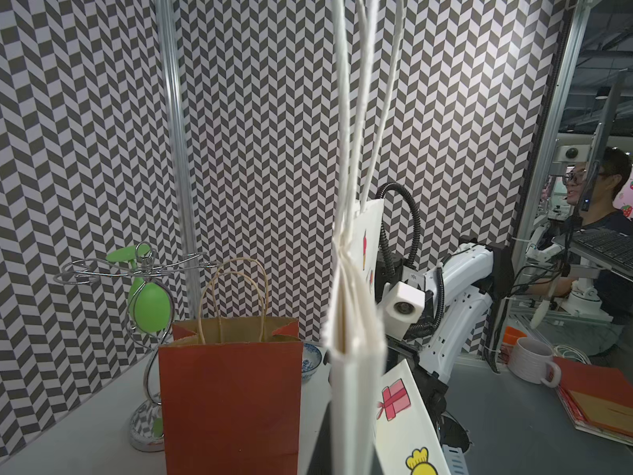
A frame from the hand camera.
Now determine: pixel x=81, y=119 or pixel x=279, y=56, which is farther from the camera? Pixel x=279, y=56
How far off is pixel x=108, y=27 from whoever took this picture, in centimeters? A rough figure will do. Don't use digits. Sixty-two centimetres
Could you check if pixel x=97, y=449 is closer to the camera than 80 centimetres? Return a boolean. True
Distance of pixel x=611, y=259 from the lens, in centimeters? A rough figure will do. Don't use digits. Fifty-two centimetres
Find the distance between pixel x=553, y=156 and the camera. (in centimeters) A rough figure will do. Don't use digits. Sixty-two centimetres
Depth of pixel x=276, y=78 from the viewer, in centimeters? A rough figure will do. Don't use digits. Seventy-five centimetres
